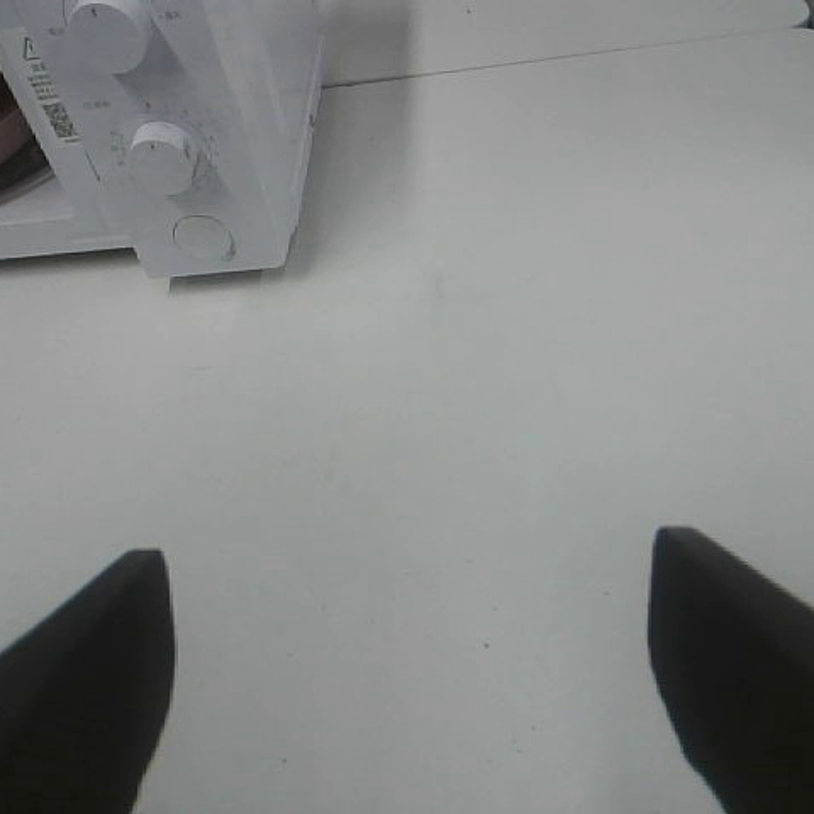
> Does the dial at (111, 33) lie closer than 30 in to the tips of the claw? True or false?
true
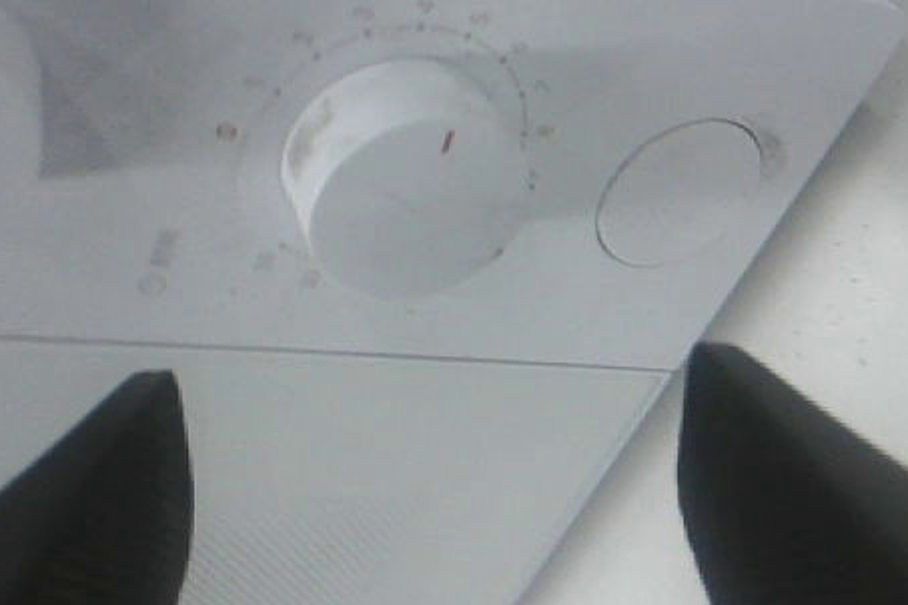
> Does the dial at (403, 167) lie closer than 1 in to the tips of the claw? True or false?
false
